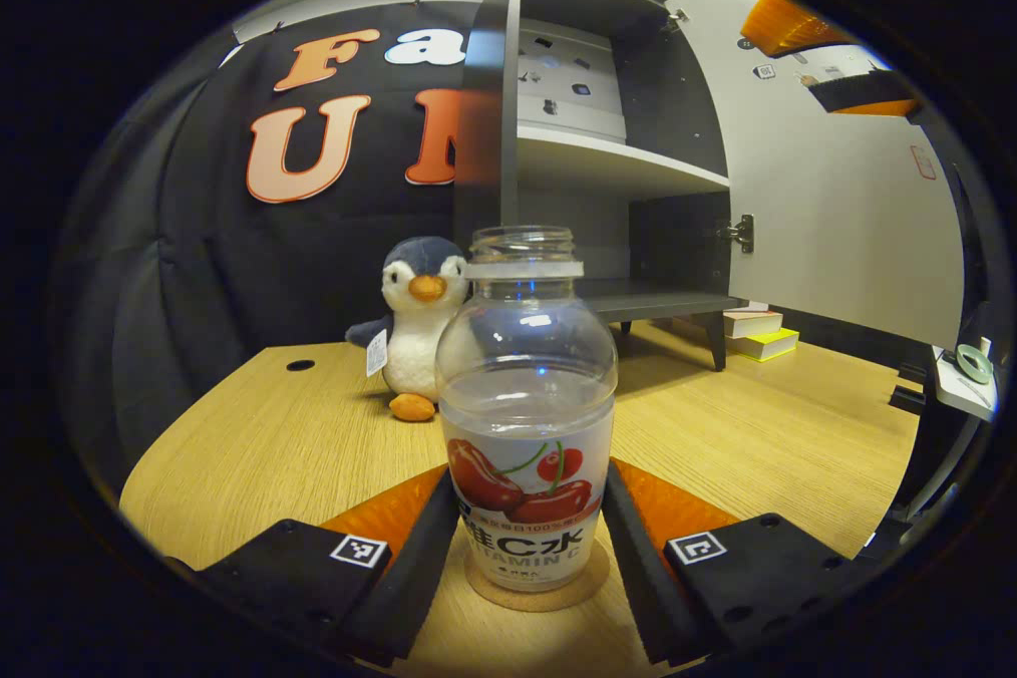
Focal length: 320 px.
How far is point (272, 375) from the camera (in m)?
0.438
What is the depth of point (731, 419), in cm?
31.0
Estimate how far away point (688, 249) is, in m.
0.469
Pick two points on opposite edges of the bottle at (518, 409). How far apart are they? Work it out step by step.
Actual size ≈ 5.9 cm
Opposite edges: (440, 409), (614, 409)
Size in pixels = 614 − 440 = 174 px
